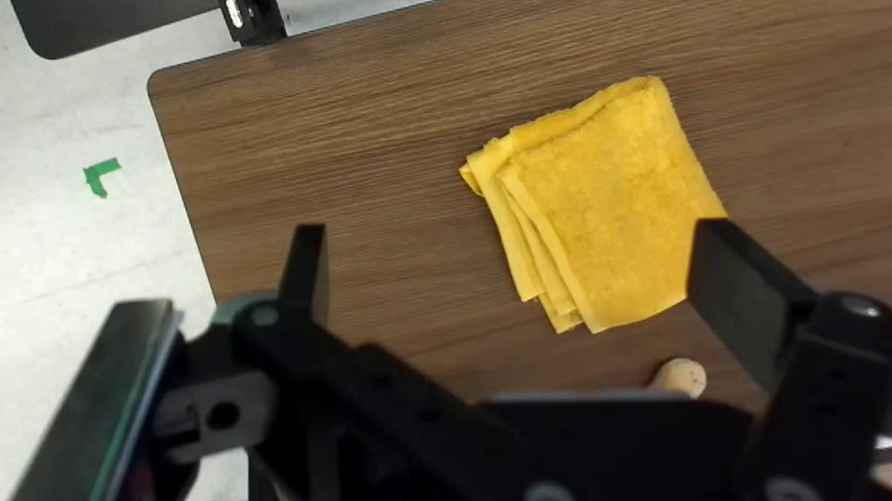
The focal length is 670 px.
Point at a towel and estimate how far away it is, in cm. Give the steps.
Position in the image: (607, 192)
Opposite edges: (554, 112), (652, 317)
Span in the image = √((652 - 554)² + (317 - 112)²) = 227 px
Real span ≈ 20.1 cm
Distance = focal length × real span / span in the image = 670 × 20.1 / 227 = 59.3 cm
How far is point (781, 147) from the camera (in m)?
0.579
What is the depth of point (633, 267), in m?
0.570
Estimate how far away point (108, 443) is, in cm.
8.3
